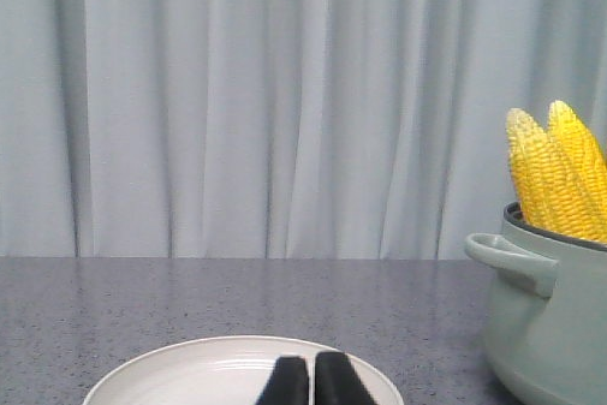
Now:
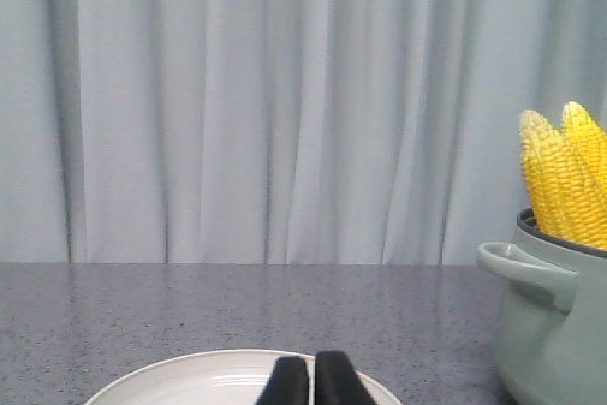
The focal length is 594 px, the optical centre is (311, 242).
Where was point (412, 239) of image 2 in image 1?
[409, 234]
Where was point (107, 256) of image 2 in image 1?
[113, 250]
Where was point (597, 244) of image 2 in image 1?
[579, 235]
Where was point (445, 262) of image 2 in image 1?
[440, 257]
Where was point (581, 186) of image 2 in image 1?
[563, 181]
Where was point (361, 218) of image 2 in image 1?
[359, 213]
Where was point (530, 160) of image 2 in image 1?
[516, 156]
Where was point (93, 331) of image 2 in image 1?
[101, 320]
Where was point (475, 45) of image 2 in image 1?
[470, 45]
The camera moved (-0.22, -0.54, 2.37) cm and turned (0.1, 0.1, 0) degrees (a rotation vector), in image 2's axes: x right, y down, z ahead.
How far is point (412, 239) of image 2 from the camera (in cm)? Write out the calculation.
In image 1: (409, 234)
Lens distortion: small
Corrected for the turn = (409, 234) rotated by (-0.1, -0.1, 0) degrees = (408, 235)
Disparity in x = 408 - 412 = -4 px, too small to triangulate
Depth: about 81.2 cm
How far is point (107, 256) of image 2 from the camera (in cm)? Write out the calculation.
In image 1: (113, 250)
Lens distortion: small
Corrected for the turn = (113, 250) rotated by (-0.1, -0.1, 0) degrees = (112, 251)
Disparity in x = 112 - 107 = 5 px, too small to triangulate
Depth: about 76.5 cm
